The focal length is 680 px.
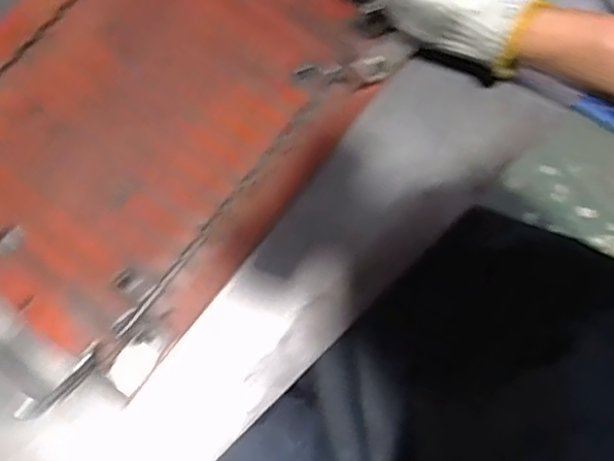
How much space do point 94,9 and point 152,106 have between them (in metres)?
0.087

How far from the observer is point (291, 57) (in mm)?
467

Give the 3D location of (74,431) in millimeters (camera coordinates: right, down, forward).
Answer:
(-139, 120, 406)

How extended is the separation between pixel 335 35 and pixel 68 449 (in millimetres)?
318

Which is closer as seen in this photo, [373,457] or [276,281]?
[276,281]

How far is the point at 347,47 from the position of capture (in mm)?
465

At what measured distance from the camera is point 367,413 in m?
0.498

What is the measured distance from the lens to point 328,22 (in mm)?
470

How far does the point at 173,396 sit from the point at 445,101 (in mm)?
268

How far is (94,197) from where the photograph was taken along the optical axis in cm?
43.6

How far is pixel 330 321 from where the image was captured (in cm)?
44.9

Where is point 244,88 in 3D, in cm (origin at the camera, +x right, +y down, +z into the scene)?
(-4.3, -9.9, 46.3)

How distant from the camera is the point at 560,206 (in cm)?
117.9

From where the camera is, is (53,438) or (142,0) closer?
(53,438)

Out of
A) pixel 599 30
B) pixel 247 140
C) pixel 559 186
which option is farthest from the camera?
pixel 559 186

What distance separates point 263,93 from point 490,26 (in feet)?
0.505

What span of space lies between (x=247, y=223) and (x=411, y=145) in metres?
0.125

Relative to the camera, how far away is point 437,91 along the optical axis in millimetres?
474

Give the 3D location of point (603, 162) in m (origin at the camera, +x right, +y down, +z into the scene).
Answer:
(0.508, -0.118, 1.177)

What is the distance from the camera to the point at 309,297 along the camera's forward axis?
44.7 cm

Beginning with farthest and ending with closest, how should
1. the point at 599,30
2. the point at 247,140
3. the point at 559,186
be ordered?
the point at 559,186
the point at 247,140
the point at 599,30

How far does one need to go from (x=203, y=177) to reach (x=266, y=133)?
0.170 feet

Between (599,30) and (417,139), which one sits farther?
(417,139)
